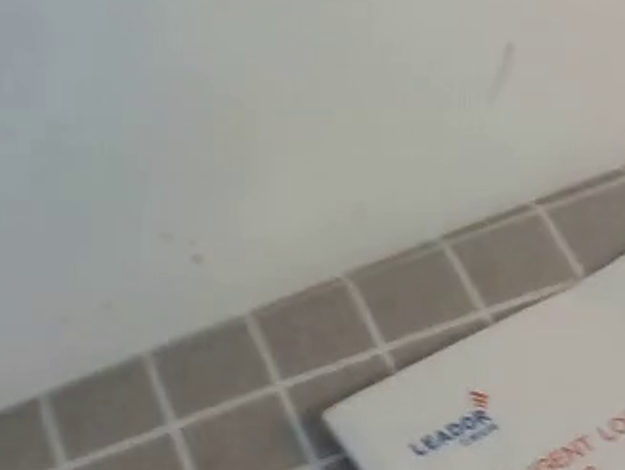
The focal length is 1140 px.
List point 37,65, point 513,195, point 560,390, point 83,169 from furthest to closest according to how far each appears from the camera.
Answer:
point 513,195 → point 560,390 → point 83,169 → point 37,65

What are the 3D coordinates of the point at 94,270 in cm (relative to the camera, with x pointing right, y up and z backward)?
(-9.6, -1.6, -50.4)

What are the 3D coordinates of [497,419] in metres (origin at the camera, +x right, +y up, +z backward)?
(0.080, -0.080, -0.504)

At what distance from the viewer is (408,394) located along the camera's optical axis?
0.52 meters

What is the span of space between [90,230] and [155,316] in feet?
0.25

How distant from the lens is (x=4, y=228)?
1.515ft

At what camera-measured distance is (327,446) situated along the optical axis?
51.1 centimetres

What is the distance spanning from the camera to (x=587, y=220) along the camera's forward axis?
579 millimetres

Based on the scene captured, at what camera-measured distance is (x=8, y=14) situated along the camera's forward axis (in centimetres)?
38.6

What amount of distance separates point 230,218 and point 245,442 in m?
0.10

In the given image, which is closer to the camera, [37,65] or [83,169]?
[37,65]

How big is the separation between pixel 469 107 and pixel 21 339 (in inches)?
9.00

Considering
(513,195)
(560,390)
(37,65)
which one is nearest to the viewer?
(37,65)

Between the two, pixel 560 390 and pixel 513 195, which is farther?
pixel 513 195

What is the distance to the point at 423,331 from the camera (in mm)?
546

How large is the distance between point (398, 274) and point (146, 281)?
0.13 meters

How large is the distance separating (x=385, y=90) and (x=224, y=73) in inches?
3.13

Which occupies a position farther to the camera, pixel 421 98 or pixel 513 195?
pixel 513 195

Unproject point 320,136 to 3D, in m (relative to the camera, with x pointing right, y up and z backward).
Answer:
(0.003, 0.043, -0.497)

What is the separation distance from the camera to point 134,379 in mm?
552

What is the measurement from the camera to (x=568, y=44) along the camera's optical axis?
0.52m

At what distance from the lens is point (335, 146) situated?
0.51 meters

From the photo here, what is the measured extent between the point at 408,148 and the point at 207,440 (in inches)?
6.38
